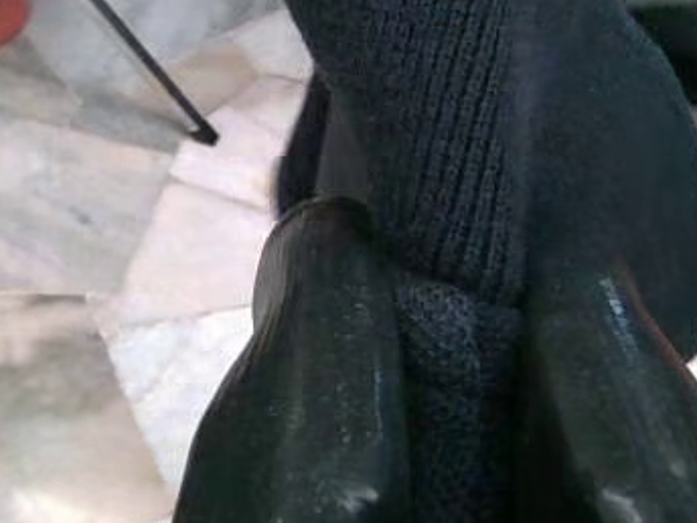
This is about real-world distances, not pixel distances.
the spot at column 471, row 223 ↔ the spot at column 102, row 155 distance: 111.5 centimeters
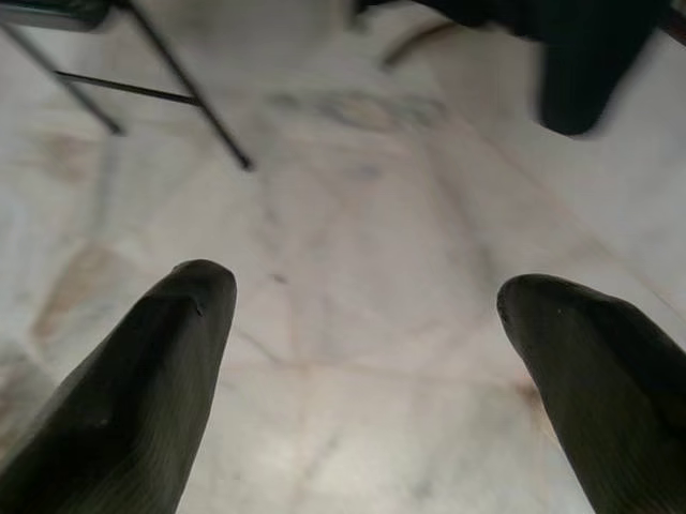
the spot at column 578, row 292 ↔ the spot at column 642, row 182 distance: 82.7 centimeters
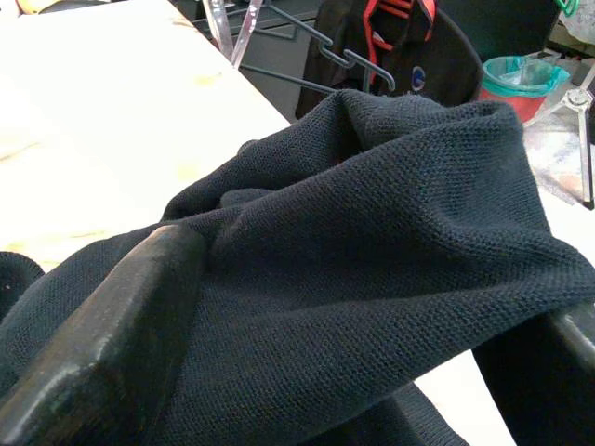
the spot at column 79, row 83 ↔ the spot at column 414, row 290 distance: 41.9 centimeters
